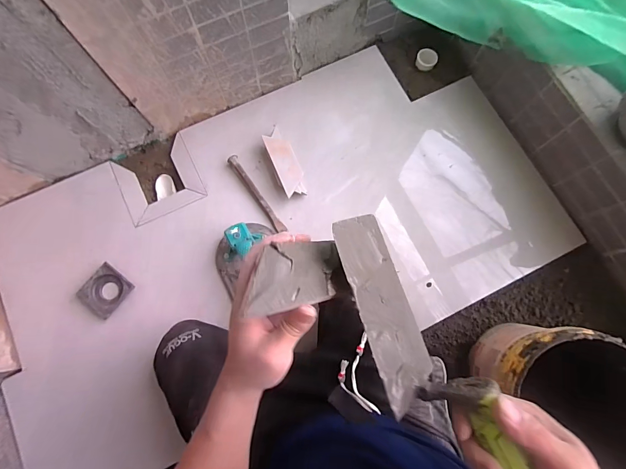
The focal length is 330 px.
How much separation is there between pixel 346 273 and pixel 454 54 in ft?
2.92

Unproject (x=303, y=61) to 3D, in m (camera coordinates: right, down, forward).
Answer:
(-0.026, -0.459, 0.896)

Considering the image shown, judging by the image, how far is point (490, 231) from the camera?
1412mm

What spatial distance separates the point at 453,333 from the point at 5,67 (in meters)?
1.01

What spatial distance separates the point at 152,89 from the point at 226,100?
0.19 meters

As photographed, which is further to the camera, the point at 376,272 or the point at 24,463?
the point at 24,463

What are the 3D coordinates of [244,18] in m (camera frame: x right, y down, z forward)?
(-0.140, -0.438, 0.688)

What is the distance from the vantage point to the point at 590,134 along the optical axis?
706mm

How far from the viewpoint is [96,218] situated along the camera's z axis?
821 millimetres

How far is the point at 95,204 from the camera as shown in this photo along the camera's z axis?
32.75 inches

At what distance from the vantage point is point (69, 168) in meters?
0.83

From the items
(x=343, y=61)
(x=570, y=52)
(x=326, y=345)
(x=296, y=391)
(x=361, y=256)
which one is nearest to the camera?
(x=361, y=256)

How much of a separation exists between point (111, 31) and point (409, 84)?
2.351ft

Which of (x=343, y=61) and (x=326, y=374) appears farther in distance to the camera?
(x=343, y=61)

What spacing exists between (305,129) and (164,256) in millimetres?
475

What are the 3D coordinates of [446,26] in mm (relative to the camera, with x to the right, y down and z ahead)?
(307, -476, 777)

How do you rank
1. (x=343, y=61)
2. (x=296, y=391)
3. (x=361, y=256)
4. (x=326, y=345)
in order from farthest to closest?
(x=343, y=61) > (x=326, y=345) > (x=296, y=391) > (x=361, y=256)

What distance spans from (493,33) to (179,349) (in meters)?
0.94

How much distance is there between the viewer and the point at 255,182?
846 mm

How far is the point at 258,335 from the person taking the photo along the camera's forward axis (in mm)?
283

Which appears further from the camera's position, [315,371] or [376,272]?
[315,371]

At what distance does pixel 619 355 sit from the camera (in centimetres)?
57.5

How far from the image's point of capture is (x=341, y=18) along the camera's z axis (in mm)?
820
